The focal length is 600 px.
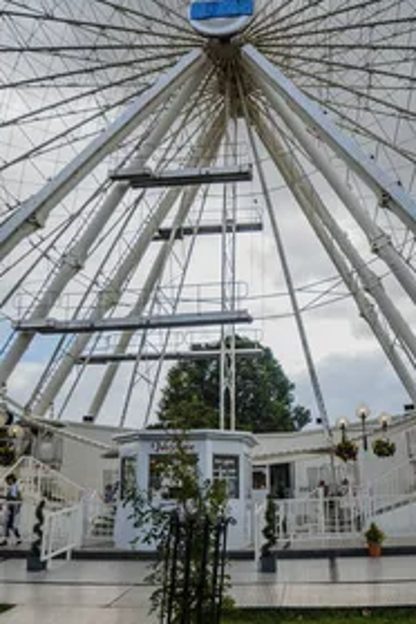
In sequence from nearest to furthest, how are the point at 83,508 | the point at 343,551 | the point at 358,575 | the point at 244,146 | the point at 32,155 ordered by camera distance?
the point at 358,575
the point at 343,551
the point at 83,508
the point at 32,155
the point at 244,146

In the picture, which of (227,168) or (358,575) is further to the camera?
(227,168)

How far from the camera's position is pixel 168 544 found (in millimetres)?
6387

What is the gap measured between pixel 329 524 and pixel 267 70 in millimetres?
13674

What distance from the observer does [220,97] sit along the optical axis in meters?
22.1

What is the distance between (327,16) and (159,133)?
6342 mm

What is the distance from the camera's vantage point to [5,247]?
1740 centimetres

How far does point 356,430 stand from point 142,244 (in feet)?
35.6

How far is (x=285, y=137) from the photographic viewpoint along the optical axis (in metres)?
20.9

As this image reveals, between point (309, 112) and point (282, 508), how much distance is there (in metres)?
10.9

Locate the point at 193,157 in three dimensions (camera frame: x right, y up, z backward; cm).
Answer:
(-43, 579, -2295)

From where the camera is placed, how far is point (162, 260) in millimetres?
23817

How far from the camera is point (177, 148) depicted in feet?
73.6

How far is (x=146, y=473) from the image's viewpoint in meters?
15.7

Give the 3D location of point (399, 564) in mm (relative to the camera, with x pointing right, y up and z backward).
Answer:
(3916, -5154, -11711)

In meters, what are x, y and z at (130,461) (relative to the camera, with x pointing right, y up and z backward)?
(-2.07, -4.20, -16.99)

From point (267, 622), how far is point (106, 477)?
20.1 meters

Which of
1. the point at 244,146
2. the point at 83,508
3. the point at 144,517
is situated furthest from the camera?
the point at 244,146

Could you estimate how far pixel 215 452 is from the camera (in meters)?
15.9

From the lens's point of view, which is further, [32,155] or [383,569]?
[32,155]

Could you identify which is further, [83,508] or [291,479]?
[291,479]

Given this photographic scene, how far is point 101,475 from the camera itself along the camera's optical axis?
2719 cm

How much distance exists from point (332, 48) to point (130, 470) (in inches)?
559
